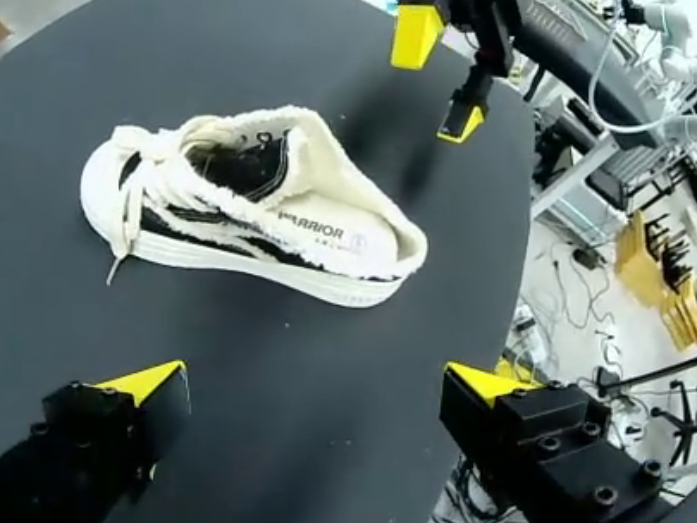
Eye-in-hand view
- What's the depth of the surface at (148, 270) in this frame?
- It's 9.4 inches away.
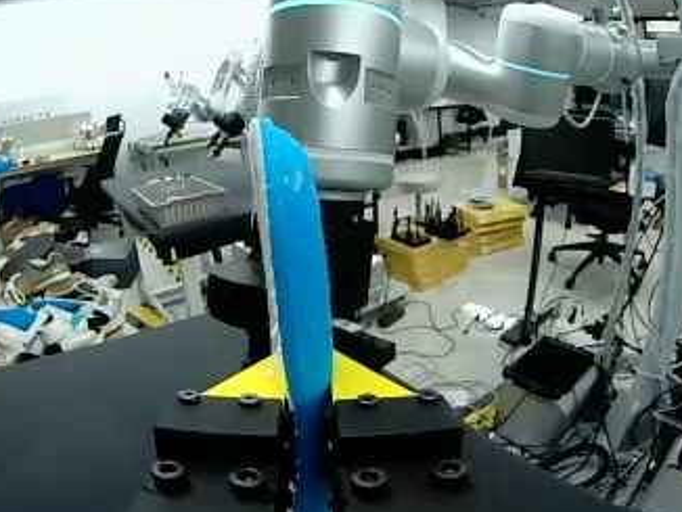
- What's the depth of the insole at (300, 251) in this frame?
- It's 3.6 inches away.
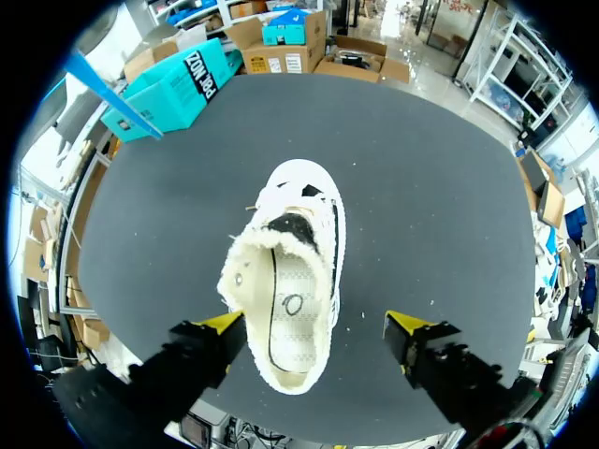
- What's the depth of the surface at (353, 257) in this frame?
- It's 9.3 inches away.
